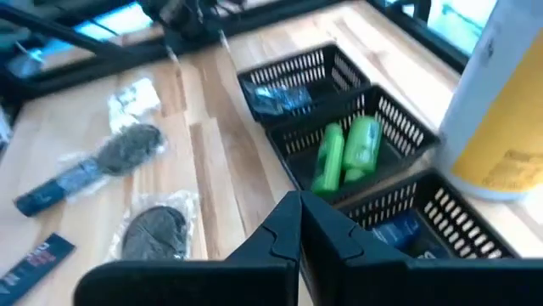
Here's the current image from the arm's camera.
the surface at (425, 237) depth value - 26 centimeters
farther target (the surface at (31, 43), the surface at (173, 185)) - the surface at (31, 43)
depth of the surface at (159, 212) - 33 centimeters
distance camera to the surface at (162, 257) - 29 centimeters
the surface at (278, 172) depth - 35 centimeters
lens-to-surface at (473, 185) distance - 28 centimeters
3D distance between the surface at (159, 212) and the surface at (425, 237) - 30 centimeters
